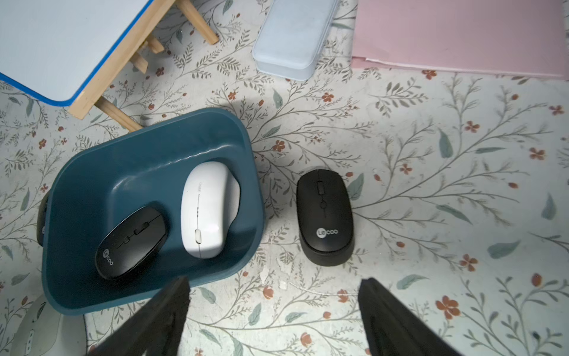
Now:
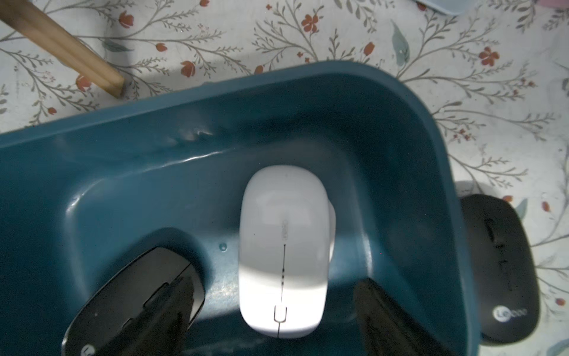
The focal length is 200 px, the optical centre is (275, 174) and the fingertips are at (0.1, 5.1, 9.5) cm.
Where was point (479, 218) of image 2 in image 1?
[314, 180]
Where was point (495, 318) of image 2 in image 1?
[318, 236]
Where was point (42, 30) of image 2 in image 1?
[116, 113]
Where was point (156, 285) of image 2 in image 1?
[142, 222]
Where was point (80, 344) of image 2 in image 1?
[104, 248]
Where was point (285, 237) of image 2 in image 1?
[199, 190]
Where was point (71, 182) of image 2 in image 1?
[115, 177]
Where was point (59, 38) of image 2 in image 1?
[122, 116]
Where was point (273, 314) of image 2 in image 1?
[195, 237]
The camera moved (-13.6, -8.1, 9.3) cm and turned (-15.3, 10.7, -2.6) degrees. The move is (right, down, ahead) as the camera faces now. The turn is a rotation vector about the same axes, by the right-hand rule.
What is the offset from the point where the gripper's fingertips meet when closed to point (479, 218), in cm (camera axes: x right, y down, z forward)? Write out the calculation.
Match in image 1: (314, 180)
Lens distortion: small
Without the rotation = (314, 180) rotated by (15.3, -10.7, 2.6) degrees = (277, 127)
Disparity in x = 277 - 479 = -202 px
Pixels from centre = 277 - 275 = 2 px
Depth = (focal length * move right - pixels from centre * move ahead) / disparity = (200 * (-13.6) - 2 * 9.3) / (-202) = (-2720 - 18.6) / (-202) = -2738.6 / (-202) = 13.6 cm
Right of the camera: about 13.9 cm
Down from the camera: about 2.8 cm
From the fingertips = (right, down, depth) - fingertips = (13.9, 2.8, 13.6) - (0.1, 5.1, 9.5) = (13.8, -2.3, 4.1) cm
Would the fingertips close on that exact spot? no
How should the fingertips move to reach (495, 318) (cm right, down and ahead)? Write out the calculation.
Match in image 1: (318, 236)
Lens distortion: small
Without the rotation = (318, 236) rotated by (15.3, -10.7, 2.6) degrees = (277, 181)
Disparity in x = 277 - 495 = -218 px
Pixels from centre = 277 - 275 = 2 px
Depth = (focal length * move right - pixels from centre * move ahead) / disparity = (200 * (-13.6) - 2 * 9.3) / (-218) = (-2720 - 18.6) / (-218) = -2738.6 / (-218) = 12.6 cm
Right of the camera: about 13.9 cm
Down from the camera: about 8.5 cm
From the fingertips = (right, down, depth) - fingertips = (13.9, 8.5, 12.6) - (0.1, 5.1, 9.5) = (13.8, 3.4, 3.1) cm
Would the fingertips close on that exact spot? no
